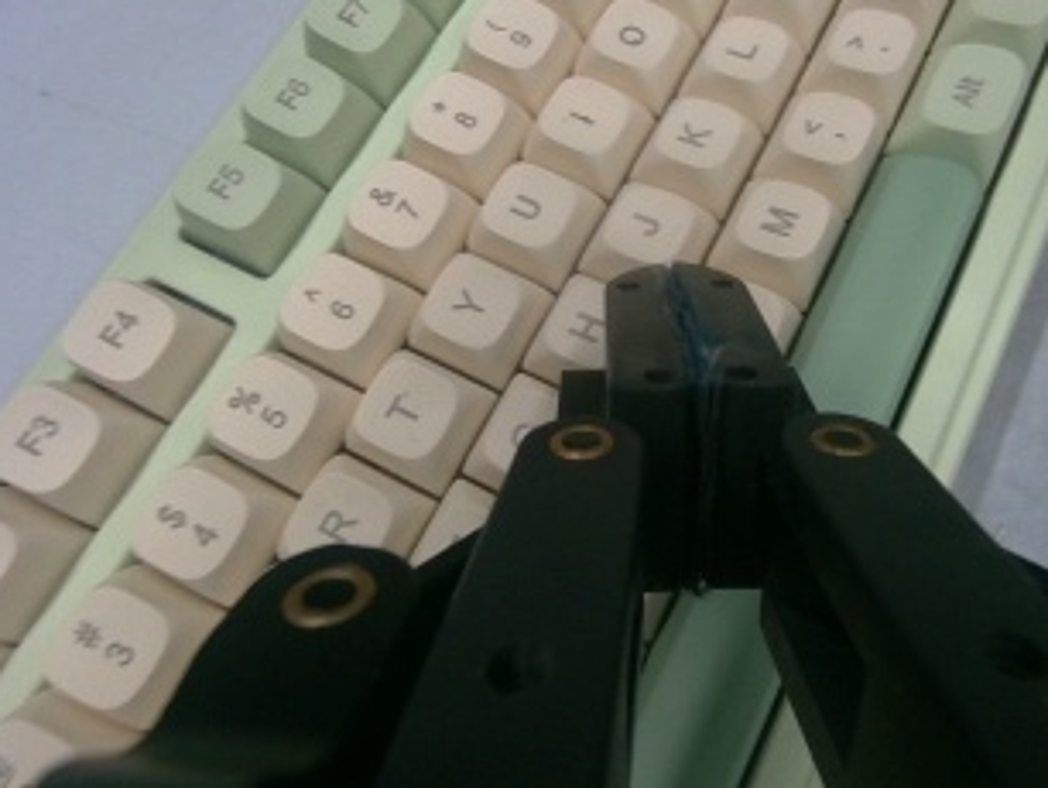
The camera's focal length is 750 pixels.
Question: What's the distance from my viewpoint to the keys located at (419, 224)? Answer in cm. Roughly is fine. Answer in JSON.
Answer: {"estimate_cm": 12}

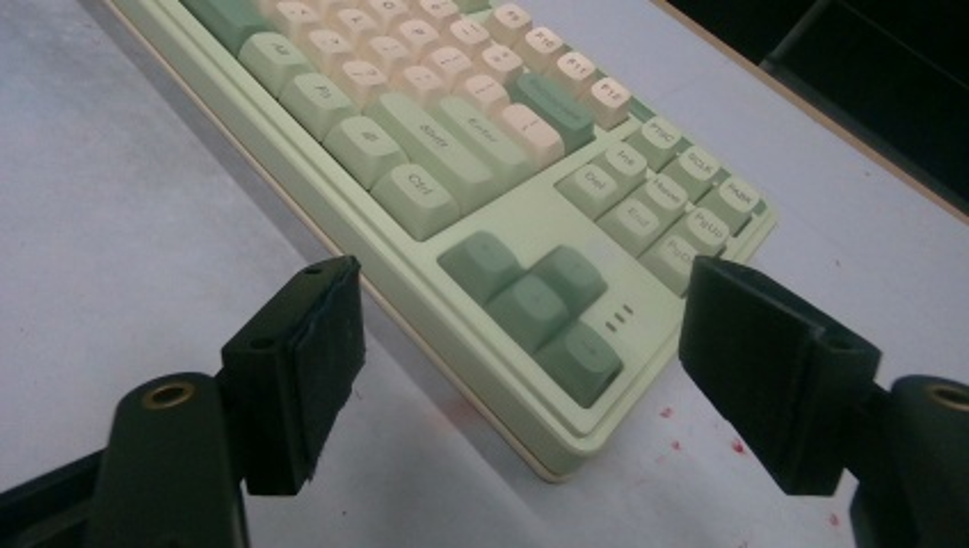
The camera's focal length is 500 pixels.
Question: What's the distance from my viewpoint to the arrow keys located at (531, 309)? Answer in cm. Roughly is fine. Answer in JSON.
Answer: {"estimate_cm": 13}

